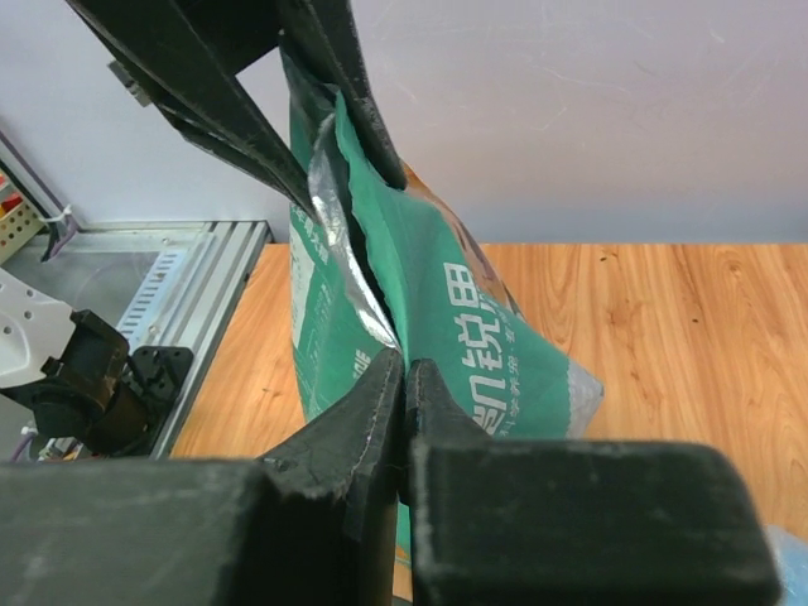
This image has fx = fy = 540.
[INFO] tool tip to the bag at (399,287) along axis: 2 cm
